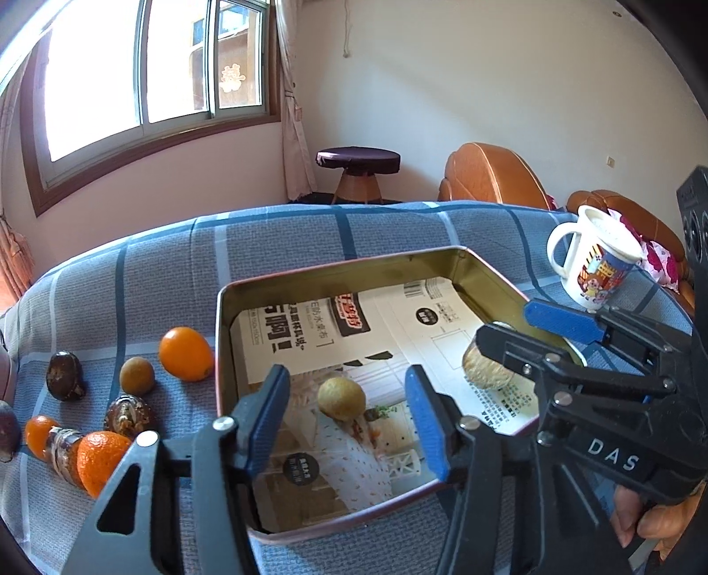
**Question:** Sweeping across the picture rightward, which of the big orange at (x=185, y=354) or the small round tan fruit at (x=340, y=396) gets touched first?
**Answer:** the big orange

**Question:** Which horizontal direction in the camera image points from the small round tan fruit at (x=340, y=396) toward the big orange at (x=185, y=354): left or right?
**Answer:** left

